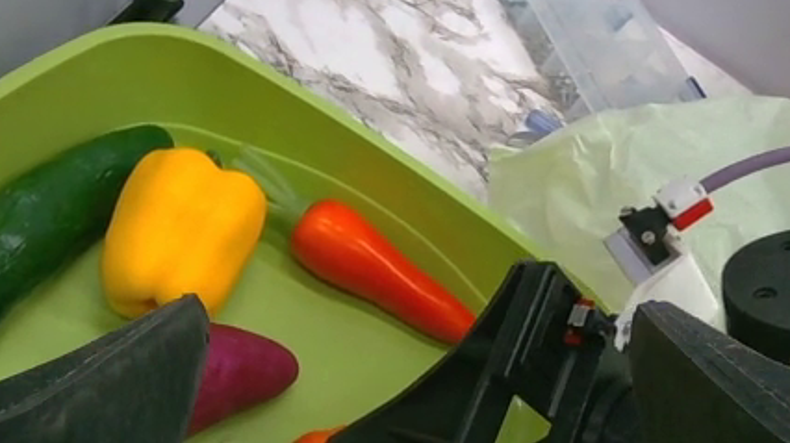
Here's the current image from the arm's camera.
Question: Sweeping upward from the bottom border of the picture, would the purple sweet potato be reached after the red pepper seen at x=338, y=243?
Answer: No

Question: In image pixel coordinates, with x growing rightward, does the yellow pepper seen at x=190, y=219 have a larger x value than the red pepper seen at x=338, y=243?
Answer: No

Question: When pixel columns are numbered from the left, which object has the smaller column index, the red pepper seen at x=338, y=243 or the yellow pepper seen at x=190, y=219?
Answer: The yellow pepper

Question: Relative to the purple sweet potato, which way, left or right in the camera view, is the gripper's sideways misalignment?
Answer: Right

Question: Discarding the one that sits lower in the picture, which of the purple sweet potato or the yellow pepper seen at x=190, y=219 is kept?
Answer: The yellow pepper

